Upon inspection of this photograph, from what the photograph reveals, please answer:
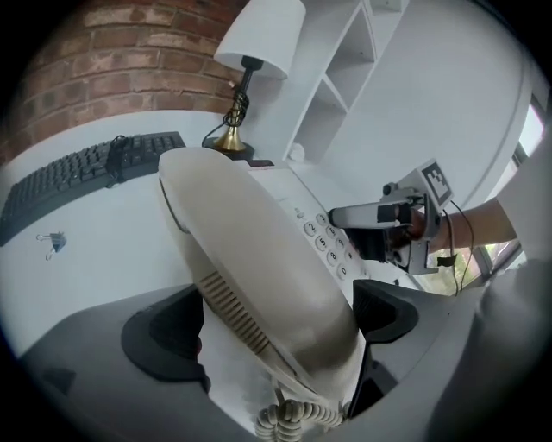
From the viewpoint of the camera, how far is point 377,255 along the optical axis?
161mm

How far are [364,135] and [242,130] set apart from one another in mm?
497

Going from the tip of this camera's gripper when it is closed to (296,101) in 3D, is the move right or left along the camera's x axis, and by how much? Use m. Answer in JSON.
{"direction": "right", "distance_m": 0.031}

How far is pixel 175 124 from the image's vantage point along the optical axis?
0.742 ft

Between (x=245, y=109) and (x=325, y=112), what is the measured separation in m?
0.359

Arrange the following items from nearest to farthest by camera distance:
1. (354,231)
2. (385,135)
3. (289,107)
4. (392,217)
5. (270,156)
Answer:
(392,217)
(354,231)
(289,107)
(270,156)
(385,135)

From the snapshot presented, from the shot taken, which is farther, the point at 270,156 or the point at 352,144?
the point at 352,144

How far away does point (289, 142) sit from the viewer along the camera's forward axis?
0.953 feet

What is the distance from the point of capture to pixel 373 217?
124mm

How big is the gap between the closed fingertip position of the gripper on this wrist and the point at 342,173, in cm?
60.4

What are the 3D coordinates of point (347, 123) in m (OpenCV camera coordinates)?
(0.295, -0.429, 0.450)

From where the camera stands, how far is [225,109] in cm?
35.4

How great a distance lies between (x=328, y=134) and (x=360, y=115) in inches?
7.98

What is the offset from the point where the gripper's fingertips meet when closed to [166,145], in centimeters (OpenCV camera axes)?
(-21.7, -19.6, 6.9)

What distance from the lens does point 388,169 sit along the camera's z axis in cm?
44.1

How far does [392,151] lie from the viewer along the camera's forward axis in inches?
16.30

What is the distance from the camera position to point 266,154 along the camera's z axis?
0.338 meters

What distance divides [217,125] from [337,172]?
0.527 meters

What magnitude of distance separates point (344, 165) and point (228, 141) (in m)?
0.503

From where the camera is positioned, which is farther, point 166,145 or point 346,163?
point 346,163

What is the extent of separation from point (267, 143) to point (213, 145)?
142 mm

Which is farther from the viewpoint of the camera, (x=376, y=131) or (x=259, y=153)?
(x=376, y=131)

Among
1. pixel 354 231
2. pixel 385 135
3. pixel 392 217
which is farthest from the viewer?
pixel 385 135

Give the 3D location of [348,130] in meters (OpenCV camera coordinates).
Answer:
(0.301, -0.398, 0.465)

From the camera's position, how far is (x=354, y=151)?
489mm

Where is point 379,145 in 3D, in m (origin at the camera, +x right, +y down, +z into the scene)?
(0.429, -0.328, 0.434)
